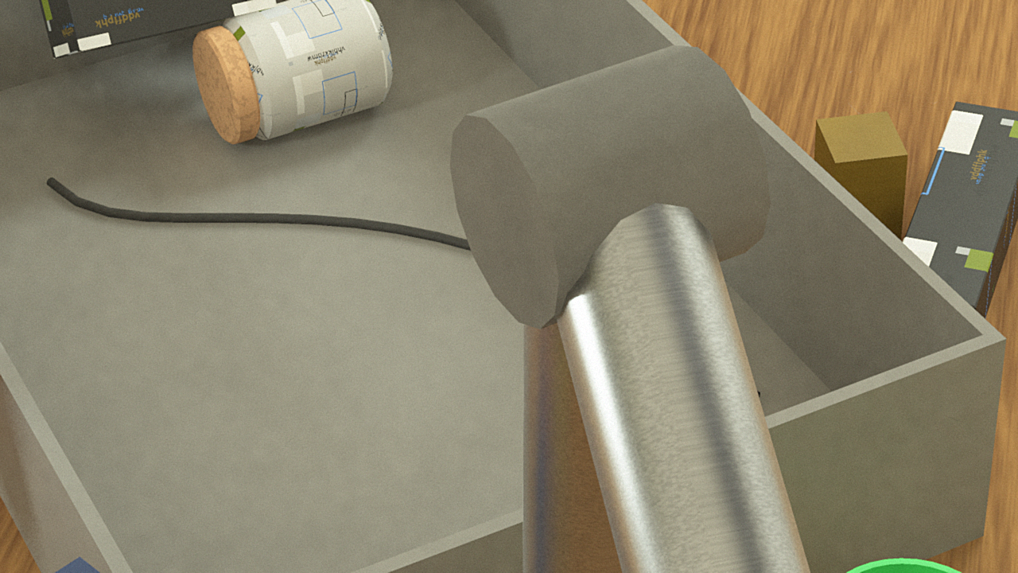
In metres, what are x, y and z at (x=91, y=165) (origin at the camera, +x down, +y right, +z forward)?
(-0.069, -0.239, 1.464)

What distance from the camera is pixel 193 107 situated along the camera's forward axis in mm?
1509

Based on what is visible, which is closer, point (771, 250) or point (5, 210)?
point (771, 250)

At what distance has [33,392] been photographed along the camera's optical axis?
4.291 feet

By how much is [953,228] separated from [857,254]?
0.129m

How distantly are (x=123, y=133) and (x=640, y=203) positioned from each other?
85.9 cm

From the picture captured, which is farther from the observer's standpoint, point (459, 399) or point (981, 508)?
point (459, 399)

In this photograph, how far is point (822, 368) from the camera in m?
1.291

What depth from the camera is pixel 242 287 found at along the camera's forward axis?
1.371 meters

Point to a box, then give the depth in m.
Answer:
[969,202], 1.348 m

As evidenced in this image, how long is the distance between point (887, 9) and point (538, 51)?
0.759 ft

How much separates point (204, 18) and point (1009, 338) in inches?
18.87

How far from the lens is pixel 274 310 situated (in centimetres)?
135.5

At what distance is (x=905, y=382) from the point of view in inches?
44.05

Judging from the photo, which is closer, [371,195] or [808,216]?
[808,216]

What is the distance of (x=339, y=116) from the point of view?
147.8cm

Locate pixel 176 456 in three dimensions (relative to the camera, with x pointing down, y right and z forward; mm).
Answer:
(84, -164, 1266)

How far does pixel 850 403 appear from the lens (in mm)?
1109
